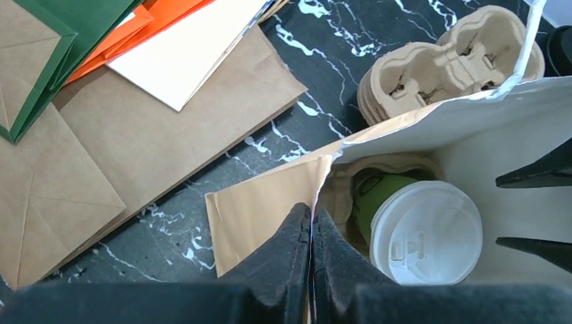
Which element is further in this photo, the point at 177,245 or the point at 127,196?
the point at 177,245

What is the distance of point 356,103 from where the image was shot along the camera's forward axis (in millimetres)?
453

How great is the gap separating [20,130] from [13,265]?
4.29 inches

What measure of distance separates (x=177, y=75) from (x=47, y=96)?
10.5 cm

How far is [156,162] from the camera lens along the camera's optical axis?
36.2cm

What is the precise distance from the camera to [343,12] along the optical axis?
477 millimetres

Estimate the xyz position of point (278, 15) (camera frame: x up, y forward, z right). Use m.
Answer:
(0.169, 0.460, -0.007)

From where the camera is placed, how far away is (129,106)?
1.213 feet

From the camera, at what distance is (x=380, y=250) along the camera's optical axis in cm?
28.5

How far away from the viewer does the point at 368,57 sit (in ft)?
1.540

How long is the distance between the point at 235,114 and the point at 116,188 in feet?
0.406

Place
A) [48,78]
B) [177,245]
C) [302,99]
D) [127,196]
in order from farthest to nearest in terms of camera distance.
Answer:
[302,99] → [177,245] → [127,196] → [48,78]

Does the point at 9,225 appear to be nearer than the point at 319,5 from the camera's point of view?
Yes

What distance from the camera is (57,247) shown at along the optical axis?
329mm

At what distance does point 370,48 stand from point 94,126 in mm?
312

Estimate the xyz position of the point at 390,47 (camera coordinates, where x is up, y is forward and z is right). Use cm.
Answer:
(14.2, 47.9, 12.9)

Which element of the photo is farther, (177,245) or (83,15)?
(177,245)

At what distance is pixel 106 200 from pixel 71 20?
6.07 inches

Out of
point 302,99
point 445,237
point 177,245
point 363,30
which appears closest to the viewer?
point 445,237

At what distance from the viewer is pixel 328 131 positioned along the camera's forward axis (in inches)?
17.26

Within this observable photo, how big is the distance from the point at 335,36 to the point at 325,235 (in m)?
0.399

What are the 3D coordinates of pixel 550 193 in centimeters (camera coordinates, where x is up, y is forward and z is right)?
(-2.0, 23.8, 16.9)

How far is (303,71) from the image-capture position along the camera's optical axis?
0.449 metres
